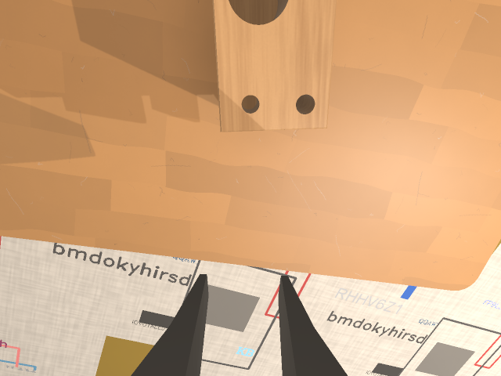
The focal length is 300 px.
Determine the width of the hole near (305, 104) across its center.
0.3 inches
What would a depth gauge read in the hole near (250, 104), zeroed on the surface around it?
0.5 inches
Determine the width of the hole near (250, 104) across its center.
0.3 inches
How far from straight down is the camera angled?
23 deg
